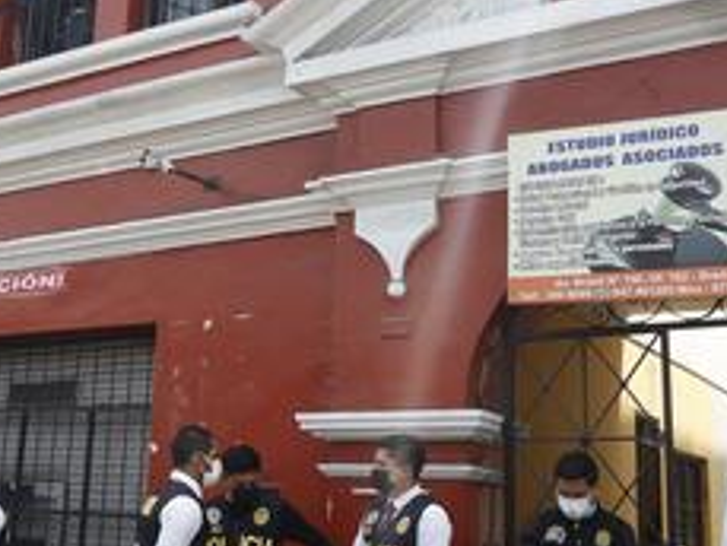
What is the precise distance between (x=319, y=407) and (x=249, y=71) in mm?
2444

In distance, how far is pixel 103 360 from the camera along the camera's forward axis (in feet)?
26.4

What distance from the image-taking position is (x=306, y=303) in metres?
7.05

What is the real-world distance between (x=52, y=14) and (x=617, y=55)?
5293 millimetres

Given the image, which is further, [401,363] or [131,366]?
[131,366]

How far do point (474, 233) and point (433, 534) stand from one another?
1.81 metres

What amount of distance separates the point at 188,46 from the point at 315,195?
181 cm

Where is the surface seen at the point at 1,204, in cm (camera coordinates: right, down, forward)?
(-299, -56, 863)

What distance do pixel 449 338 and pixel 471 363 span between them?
0.19m

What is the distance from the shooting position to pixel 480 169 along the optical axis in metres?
6.36

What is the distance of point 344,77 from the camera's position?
6773 millimetres

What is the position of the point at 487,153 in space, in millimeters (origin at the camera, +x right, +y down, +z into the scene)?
(686, -675, 6377)

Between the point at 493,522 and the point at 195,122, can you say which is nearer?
the point at 493,522

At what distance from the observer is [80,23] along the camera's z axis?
9.22 m

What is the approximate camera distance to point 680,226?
227 inches

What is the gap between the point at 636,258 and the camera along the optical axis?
582 cm

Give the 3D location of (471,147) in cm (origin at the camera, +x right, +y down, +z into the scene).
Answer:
(60, -72, 646)

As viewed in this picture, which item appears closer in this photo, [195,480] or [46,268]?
[195,480]

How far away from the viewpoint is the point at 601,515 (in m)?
5.60

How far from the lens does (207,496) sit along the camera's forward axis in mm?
6350

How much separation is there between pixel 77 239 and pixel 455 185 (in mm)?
3146
